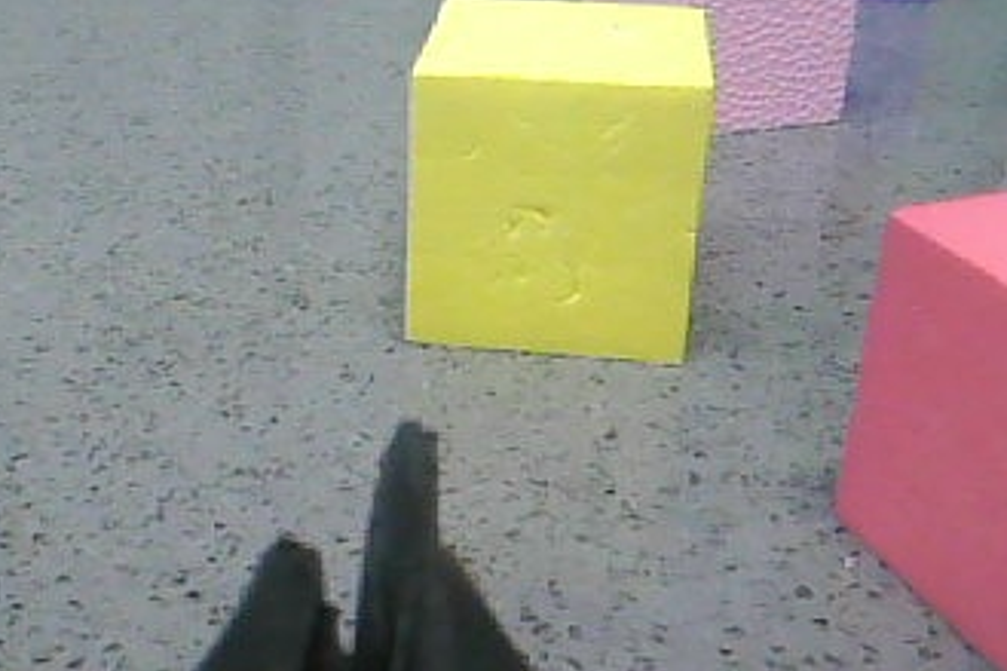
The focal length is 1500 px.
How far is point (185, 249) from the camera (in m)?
0.37
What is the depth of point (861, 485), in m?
0.26
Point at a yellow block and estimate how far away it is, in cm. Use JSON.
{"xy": [561, 111], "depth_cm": 29.8}
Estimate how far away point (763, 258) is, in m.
0.37
